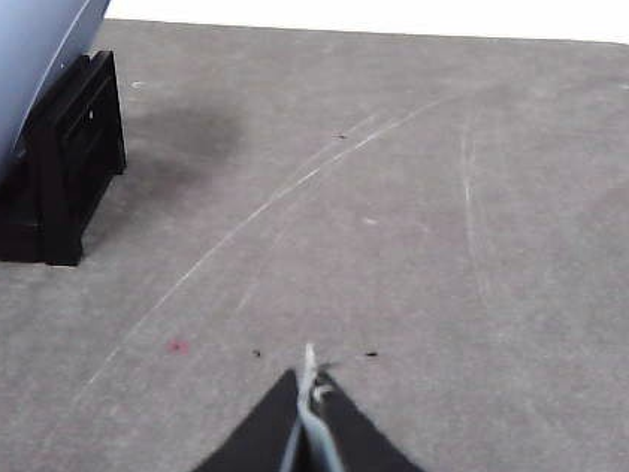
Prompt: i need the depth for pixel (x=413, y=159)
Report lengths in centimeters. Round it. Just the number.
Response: 49

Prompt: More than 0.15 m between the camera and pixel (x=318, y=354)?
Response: yes

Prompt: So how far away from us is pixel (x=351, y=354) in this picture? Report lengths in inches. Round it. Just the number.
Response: 12

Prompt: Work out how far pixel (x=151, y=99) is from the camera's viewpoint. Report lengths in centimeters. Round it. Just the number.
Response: 55

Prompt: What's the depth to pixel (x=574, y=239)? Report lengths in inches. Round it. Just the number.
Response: 16

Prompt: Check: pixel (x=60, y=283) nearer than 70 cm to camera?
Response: yes

